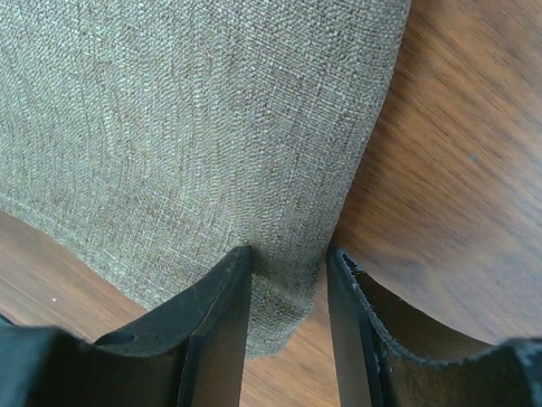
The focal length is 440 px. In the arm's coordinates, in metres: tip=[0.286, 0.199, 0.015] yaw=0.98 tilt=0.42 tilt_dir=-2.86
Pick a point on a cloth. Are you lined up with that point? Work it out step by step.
Cloth: pixel (157, 94)
Spot straight below the gripper: (288, 254)
Error right in the picture ≈ -0.043 m
Error up in the picture ≈ 0.050 m
Picture right, in the arm's axes = (cos(yaw), sin(yaw)) = (cos(0.98), sin(0.98)) = (0.557, 0.830)
Picture up, in the arm's axes = (-sin(yaw), cos(yaw)) = (-0.830, 0.557)
Move = error right · picture right + error up · picture up = -0.043 · (0.557, 0.830) + 0.050 · (-0.830, 0.557) = (-0.065, -0.008) m
Goal = tip + move = (0.286, 0.199) + (-0.065, -0.008) = (0.221, 0.191) m
Length of the move = √((-0.065)² + (-0.008)²) = 0.065 m
Lined up (within 0.02 m)? 0.065 ≥ 0.02, so no
